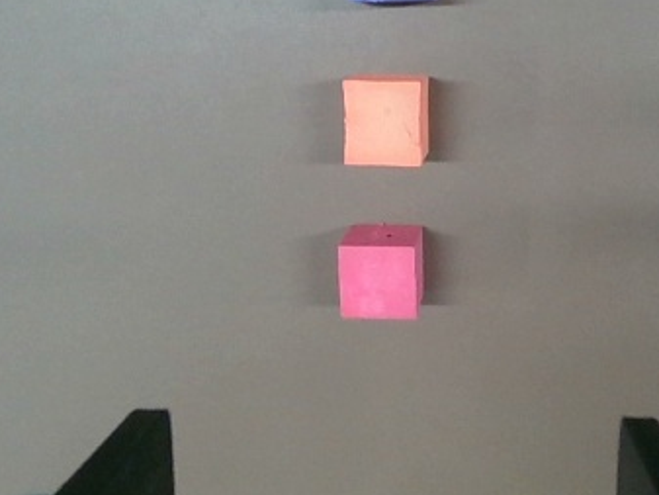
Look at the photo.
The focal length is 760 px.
Where in the image do you see a pinkish-red cube, and how far from the camera (in centimetres)? Answer: (380, 272), 58.1 centimetres
How broad is the orange block at (388, 120)? Answer: 6.2 centimetres.
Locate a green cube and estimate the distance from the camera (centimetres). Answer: This image doesn't seem to have a green cube in it.
